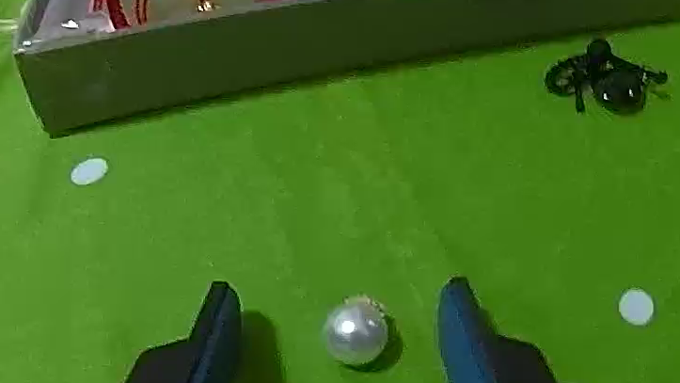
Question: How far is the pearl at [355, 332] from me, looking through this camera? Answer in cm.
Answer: Approx. 12 cm.

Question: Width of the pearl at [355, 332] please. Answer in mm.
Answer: Approx. 14 mm.

